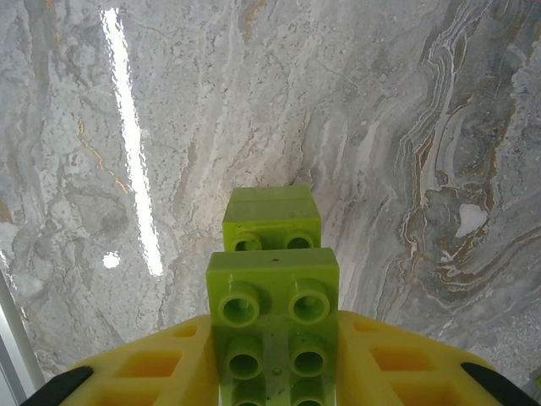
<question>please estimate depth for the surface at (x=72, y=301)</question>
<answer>213 millimetres</answer>
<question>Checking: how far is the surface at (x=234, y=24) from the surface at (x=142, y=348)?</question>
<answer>148 millimetres</answer>
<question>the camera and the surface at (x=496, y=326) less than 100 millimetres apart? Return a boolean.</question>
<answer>False</answer>
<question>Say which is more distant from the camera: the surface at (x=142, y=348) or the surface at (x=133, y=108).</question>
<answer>The surface at (x=133, y=108)</answer>
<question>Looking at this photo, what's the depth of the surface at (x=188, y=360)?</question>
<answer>66 millimetres</answer>
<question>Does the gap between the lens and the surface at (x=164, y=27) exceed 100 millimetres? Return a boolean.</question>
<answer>True</answer>
